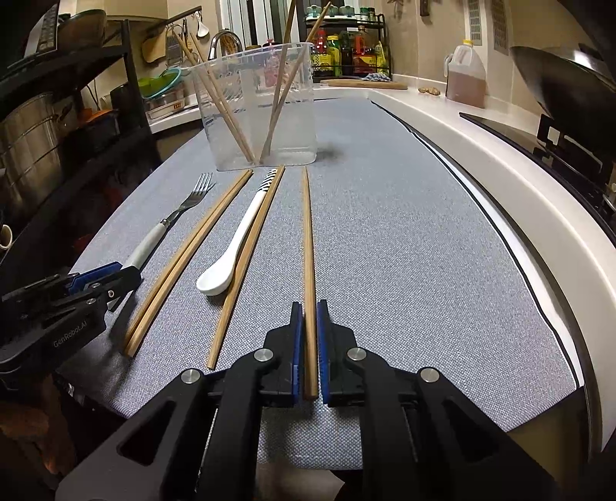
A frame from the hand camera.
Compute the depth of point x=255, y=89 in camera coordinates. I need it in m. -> 0.22 meters
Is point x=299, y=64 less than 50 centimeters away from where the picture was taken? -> yes
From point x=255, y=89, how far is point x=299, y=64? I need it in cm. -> 6 centimeters
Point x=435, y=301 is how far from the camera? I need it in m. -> 0.13 meters
